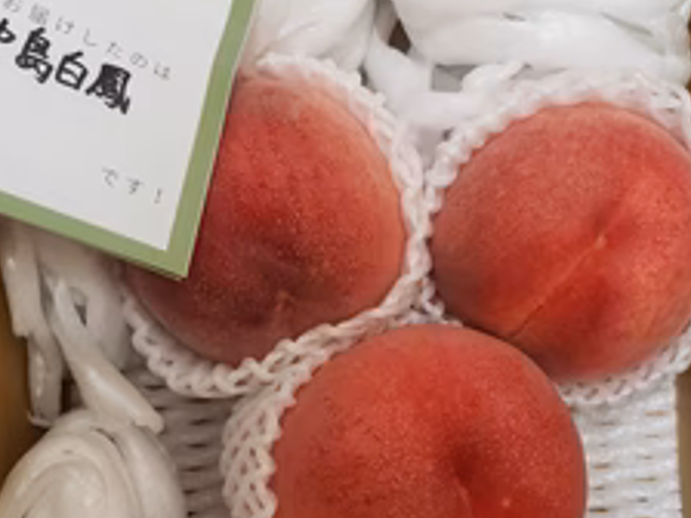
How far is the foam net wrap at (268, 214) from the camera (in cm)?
29.5
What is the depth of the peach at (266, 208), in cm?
28.9
